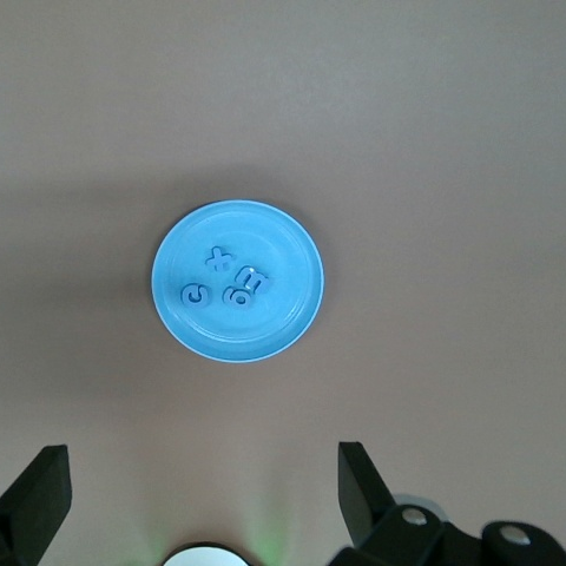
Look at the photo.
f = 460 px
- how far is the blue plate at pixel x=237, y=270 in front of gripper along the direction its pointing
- 15.0 inches.
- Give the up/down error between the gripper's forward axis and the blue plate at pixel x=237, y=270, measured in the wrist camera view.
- Up 1.3 inches.
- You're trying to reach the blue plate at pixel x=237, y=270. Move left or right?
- Right.
